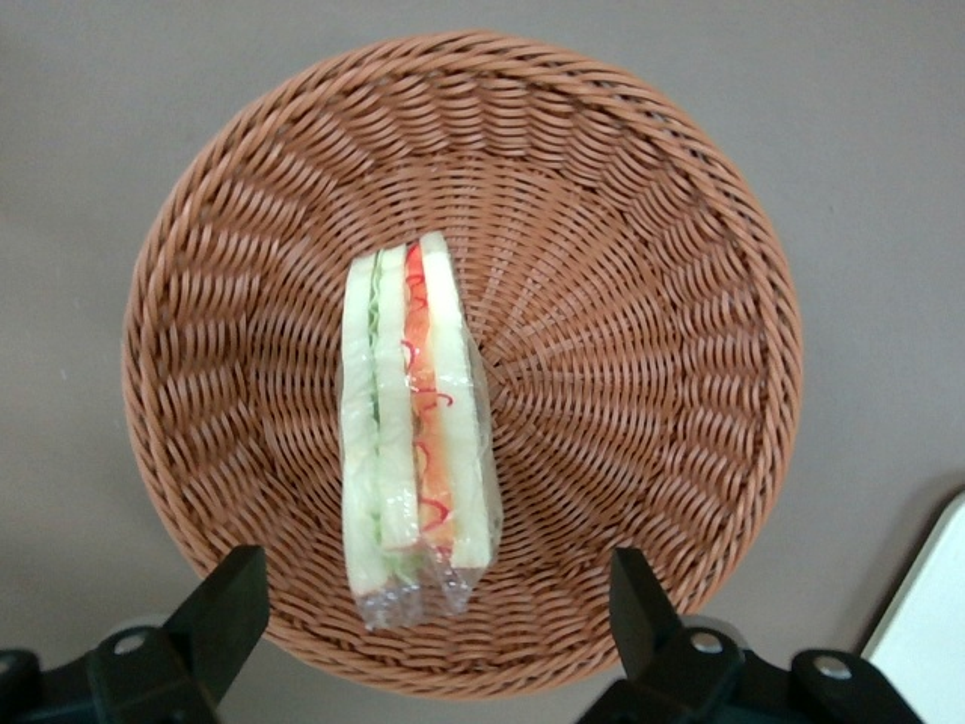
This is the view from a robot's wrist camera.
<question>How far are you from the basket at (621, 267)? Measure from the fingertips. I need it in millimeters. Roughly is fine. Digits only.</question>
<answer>174</answer>
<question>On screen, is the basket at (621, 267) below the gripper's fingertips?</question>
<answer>no</answer>
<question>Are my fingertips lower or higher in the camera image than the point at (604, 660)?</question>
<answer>higher</answer>
